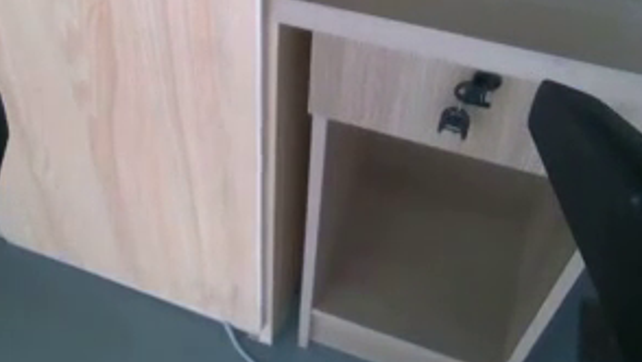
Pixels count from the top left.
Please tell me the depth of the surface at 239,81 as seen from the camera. It's roughly 25.6in from the lens.
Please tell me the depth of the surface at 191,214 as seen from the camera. It's roughly 33.4in from the lens.
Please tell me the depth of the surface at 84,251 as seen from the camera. It's roughly 39.8in from the lens.
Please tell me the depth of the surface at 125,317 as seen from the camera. It's roughly 43.1in from the lens.
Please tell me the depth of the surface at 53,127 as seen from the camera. It's roughly 31.0in from the lens.
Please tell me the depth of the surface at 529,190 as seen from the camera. It's roughly 45.1in from the lens.
